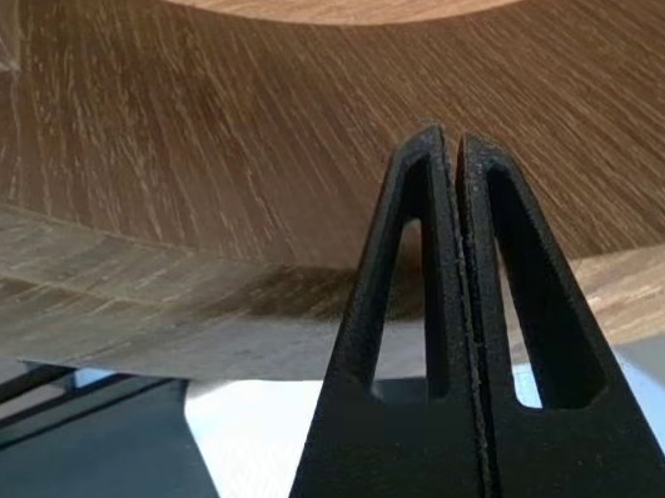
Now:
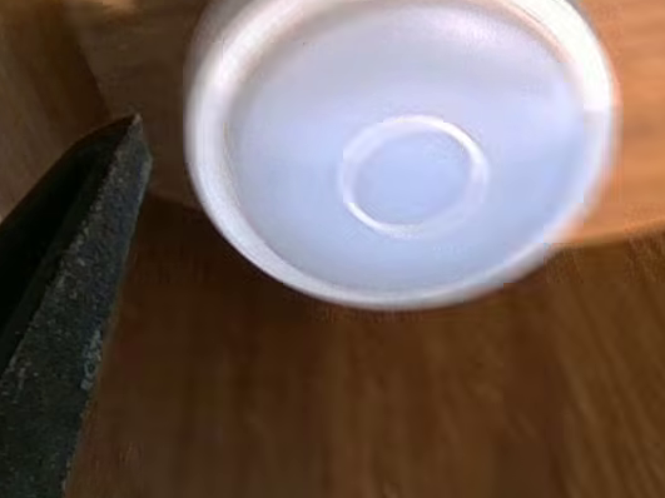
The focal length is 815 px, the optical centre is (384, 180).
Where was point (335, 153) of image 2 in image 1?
out of view
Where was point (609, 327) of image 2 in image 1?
[577, 48]
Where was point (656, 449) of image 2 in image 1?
out of view
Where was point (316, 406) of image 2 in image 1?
[298, 120]
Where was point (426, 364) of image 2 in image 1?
[402, 92]
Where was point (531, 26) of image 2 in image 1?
out of view
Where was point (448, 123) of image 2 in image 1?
out of view
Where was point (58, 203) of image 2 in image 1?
on the gripper
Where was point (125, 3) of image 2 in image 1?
out of view
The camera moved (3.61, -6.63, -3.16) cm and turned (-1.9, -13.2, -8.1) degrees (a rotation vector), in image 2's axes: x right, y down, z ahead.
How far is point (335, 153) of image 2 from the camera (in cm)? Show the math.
In image 1: out of view, so can't triangulate
Depth ~ 14.6 cm
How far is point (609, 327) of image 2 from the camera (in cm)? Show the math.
In image 1: (577, 48)
Lens distortion: small
With the camera's turn undone = (577, 48) rotated by (1.9, 13.2, 8.1) degrees = (813, 52)
Disparity in y = 52 - 327 = -275 px
Pixels from centre = 52 - 180 = -128 px
Depth = (focal length * move down - pixels from centre * move ahead) / disparity = (815 * (-6.63) - (-128) * (-3.16)) / (-275) = (-5403.45 - 404.48) / (-275) = -5807.93 / (-275) = 21.1 cm
